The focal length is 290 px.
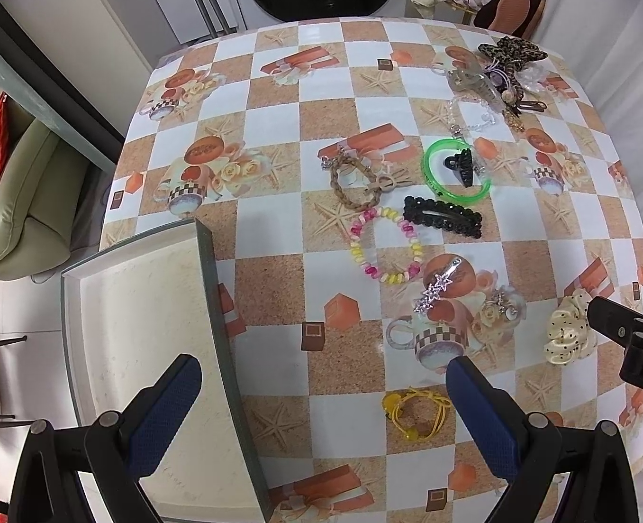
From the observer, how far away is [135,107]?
29.32 inches

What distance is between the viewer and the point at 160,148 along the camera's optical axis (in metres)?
0.320

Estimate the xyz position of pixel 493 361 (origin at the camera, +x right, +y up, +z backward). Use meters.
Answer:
(0.160, -0.091, -0.228)

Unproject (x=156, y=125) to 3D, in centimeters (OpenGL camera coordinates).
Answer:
(-23.1, 19.4, -33.3)

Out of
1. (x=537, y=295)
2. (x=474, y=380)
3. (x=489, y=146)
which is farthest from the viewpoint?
(x=489, y=146)

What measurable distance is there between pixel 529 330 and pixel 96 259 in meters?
0.469

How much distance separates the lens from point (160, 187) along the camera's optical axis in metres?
0.305

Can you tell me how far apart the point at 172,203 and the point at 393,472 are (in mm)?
360

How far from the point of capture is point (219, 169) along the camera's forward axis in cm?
30.1

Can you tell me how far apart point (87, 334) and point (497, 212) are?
0.485 m

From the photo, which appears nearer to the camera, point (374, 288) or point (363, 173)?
point (374, 288)

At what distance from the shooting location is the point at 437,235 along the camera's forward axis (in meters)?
0.263

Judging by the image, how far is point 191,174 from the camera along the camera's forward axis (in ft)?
0.997

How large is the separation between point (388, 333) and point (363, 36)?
41.1 centimetres

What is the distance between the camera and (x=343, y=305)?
0.254 metres

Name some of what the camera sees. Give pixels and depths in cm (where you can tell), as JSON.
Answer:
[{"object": "shallow grey box", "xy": [139, 328], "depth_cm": 25.8}, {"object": "sofa", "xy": [11, 199]}, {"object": "pink-yellow bead bracelet", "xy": [388, 244]}, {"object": "yellow hair tie", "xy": [413, 415]}]

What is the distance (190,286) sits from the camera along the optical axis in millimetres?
266

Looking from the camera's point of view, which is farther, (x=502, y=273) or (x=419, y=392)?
(x=502, y=273)
